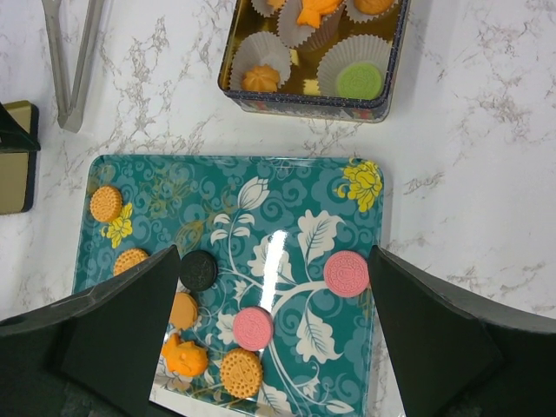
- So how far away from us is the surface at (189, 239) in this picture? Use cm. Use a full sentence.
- The surface at (189, 239) lies at roughly 39.8 centimetres from the camera.
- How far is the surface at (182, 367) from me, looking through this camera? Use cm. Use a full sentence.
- The surface at (182, 367) is at a depth of 36.6 centimetres.
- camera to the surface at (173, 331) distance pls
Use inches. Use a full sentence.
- The estimated depth of the surface at (173, 331) from the camera is 15.2 inches.
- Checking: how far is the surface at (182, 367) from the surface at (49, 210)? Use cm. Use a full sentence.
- The distance from the surface at (182, 367) to the surface at (49, 210) is 31.1 centimetres.
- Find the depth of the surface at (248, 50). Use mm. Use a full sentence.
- The surface at (248, 50) has a depth from the camera of 375 millimetres.
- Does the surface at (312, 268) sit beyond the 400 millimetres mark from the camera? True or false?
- false
